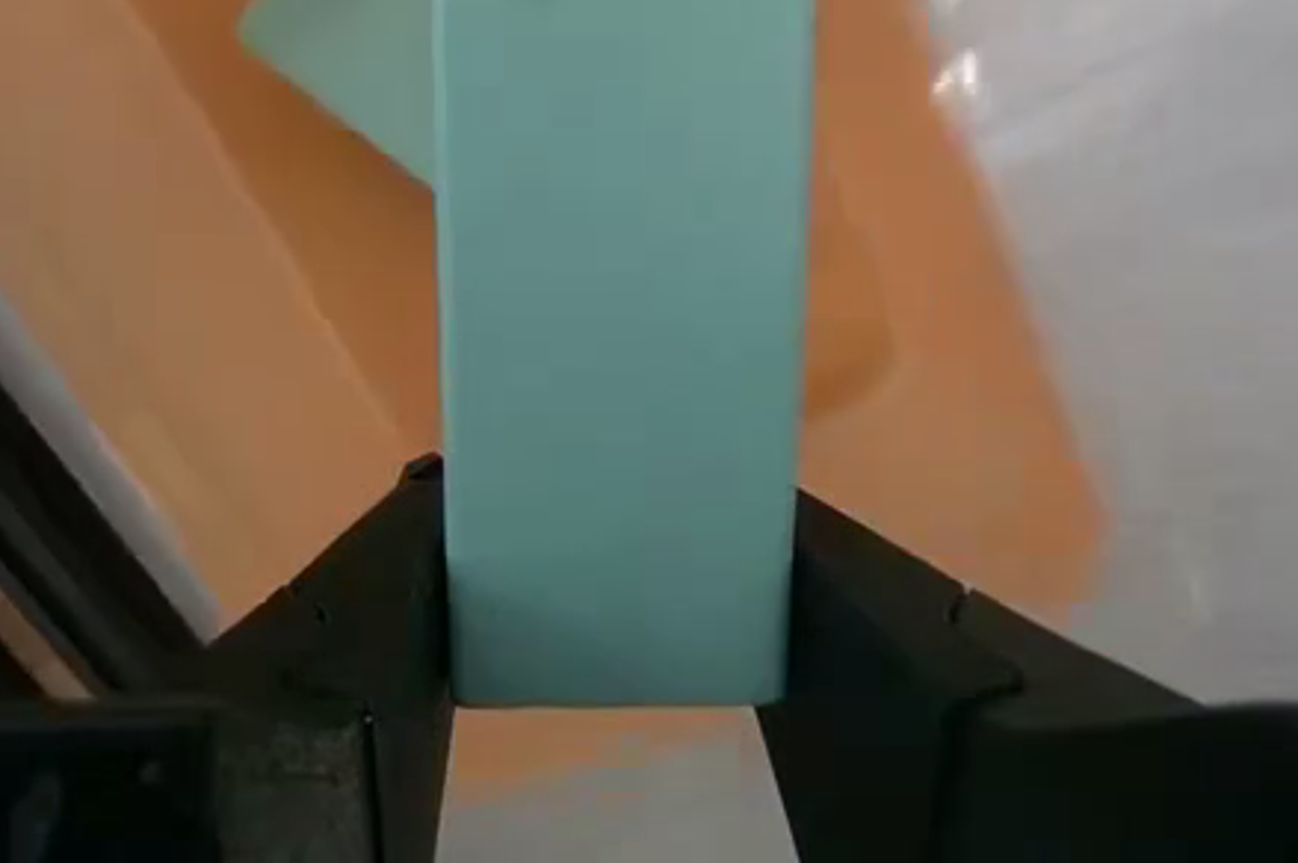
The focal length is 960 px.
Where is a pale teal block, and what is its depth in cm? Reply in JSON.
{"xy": [625, 81], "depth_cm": 7.1}
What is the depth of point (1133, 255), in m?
0.184
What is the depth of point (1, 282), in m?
0.215
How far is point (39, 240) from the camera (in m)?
0.210
